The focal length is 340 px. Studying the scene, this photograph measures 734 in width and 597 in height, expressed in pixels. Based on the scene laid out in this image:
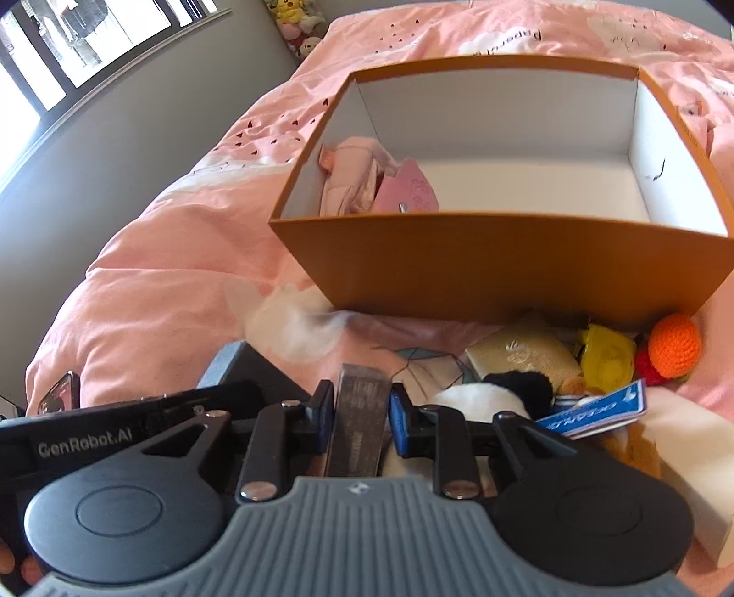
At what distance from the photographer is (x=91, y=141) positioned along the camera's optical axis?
1.014 meters

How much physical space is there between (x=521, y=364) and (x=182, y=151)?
171.1cm

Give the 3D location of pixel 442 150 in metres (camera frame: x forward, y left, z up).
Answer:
(0.358, -0.098, 0.179)

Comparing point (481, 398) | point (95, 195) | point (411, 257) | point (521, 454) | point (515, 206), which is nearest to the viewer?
point (521, 454)

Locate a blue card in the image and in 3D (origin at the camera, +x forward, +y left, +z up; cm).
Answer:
[597, 409], at (10.5, -9.2, -3.8)

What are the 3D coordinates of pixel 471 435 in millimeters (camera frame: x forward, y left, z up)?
(84, -30, -33)

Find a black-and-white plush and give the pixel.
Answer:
[496, 391]

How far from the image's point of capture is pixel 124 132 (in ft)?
3.708

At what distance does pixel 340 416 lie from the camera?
0.119 metres

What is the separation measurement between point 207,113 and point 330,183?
1.629 meters

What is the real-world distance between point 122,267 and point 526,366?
1.197ft

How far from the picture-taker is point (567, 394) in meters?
0.166

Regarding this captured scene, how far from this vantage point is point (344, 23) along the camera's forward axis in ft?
2.725

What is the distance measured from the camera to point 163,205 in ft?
1.105

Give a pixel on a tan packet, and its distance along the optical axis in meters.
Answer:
(523, 354), 0.197 meters

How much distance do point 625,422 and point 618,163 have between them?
32.6 centimetres

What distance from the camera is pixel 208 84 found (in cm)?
137.3

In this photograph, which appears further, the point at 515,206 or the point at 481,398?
the point at 515,206

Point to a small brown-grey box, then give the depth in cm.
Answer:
[360,413], 11.9 cm

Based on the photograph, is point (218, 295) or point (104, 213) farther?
point (104, 213)

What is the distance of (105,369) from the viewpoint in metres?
0.206

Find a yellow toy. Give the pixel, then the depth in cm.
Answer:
(606, 358), 18.5 cm

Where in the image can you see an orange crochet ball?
(677, 345)
